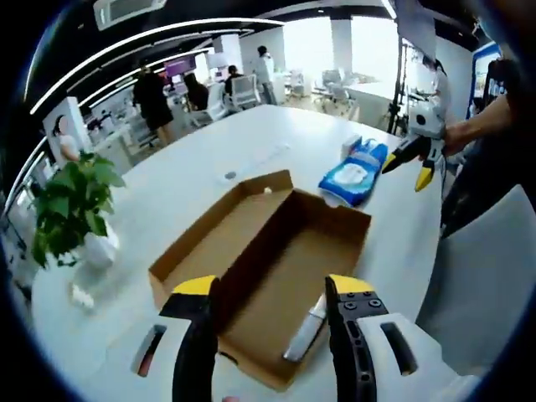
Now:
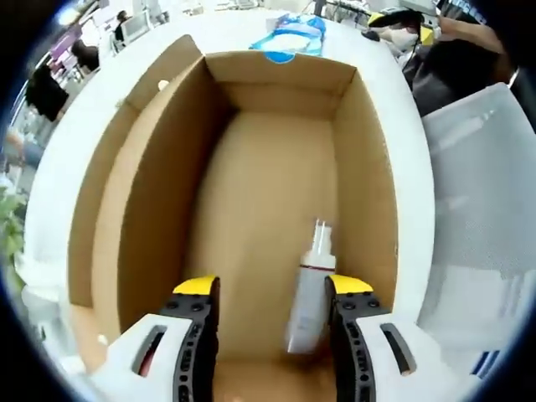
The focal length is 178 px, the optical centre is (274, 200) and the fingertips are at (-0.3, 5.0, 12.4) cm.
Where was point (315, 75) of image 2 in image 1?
[347, 218]
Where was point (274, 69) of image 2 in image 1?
[327, 209]
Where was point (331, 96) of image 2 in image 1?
[356, 230]
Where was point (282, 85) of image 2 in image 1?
[331, 218]
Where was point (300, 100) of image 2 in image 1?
[339, 228]
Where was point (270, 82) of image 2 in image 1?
[325, 215]
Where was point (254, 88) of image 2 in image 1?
[316, 214]
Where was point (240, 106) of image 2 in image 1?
[307, 221]
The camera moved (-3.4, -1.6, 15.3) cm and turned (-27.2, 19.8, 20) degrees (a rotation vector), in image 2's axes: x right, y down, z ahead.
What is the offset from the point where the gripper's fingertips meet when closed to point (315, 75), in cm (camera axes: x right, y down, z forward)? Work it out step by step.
Match in image 1: (347, 218)
Lens distortion: noticeable, but triangulation still works here
Corrected for the turn = (347, 218) rotated by (27.2, -19.8, -20) degrees = (272, 116)
Disparity in x = 272 - 315 = -43 px
Pixels from centre = 272 - 274 = -2 px
Depth = (focal length * move right - pixels from centre * move ahead) / disparity = (178 * (-3.4) - (-2) * 15.3) / (-43) = (-605.2 - (-30.6)) / (-43) = -574.6 / (-43) = 13.4 cm
Right of the camera ≈ 3.8 cm
Down from the camera ≈ -11.7 cm
Offset = (right, down, depth) - fingertips = (3.8, -11.7, 13.4) - (-0.3, 5.0, 12.4) = (4.1, -16.7, 1.0) cm
Between the fingers? no
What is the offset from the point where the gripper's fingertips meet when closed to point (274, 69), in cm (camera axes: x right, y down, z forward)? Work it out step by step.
Match in image 1: (327, 209)
Lens distortion: too large to triangulate
Estimated depth ≈ 13.8 cm
Right of the camera ≈ 0.0 cm
Down from the camera ≈ -12.7 cm
Offset = (right, down, depth) - fingertips = (0.0, -12.7, 13.8) - (-0.3, 5.0, 12.4) = (0.3, -17.7, 1.4) cm
Between the fingers? no
